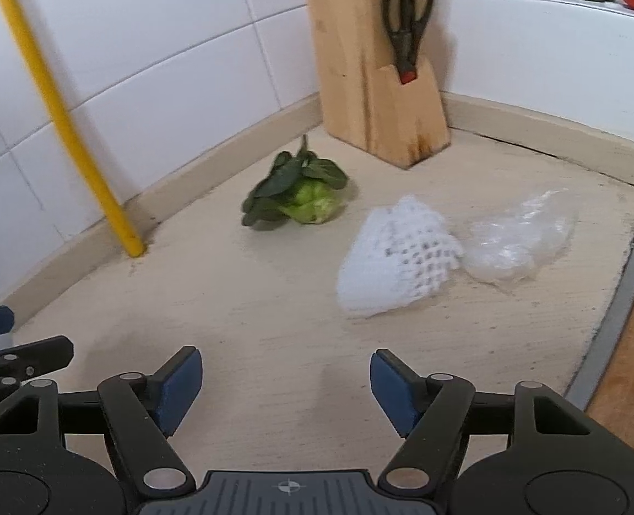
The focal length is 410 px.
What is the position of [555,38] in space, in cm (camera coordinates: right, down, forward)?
(23.9, -21.4, 31.5)

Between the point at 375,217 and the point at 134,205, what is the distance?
0.289 m

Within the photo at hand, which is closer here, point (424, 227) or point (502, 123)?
point (424, 227)

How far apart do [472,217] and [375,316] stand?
13.4 cm

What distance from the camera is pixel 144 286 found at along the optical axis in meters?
0.379

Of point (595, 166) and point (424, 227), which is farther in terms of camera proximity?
point (595, 166)

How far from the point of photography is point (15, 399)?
70 mm

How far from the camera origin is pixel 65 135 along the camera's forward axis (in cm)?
34.7

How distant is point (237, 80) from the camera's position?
0.471 m

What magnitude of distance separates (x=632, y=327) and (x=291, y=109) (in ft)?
1.536

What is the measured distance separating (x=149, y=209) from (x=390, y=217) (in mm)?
295

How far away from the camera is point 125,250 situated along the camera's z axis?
17.16 inches

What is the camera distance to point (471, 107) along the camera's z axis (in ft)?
1.423

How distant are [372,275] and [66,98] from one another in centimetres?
35.0

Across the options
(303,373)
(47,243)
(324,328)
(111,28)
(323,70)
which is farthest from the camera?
(323,70)

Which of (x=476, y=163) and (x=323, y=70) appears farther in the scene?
(x=323, y=70)

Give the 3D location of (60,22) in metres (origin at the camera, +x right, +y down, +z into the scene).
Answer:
(-0.253, -0.240, 0.306)

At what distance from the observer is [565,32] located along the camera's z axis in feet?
0.990

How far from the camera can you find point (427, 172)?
413 millimetres

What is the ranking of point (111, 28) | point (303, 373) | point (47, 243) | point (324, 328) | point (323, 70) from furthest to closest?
point (323, 70), point (47, 243), point (111, 28), point (324, 328), point (303, 373)

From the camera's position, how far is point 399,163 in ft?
1.392

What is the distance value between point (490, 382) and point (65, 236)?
17.22 inches

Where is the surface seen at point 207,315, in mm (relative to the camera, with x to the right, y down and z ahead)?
(-90, 48, 328)
